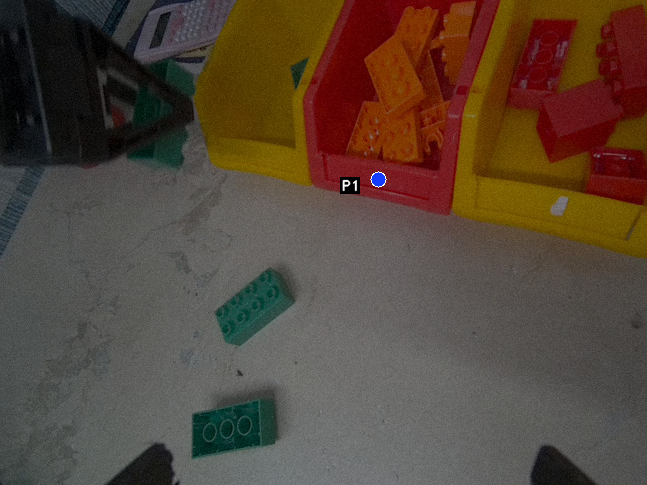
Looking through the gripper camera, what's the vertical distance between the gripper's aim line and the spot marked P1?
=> 0.016 meters up
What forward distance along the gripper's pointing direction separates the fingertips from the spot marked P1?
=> 0.219 meters
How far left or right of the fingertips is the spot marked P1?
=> 0.024 meters to the right
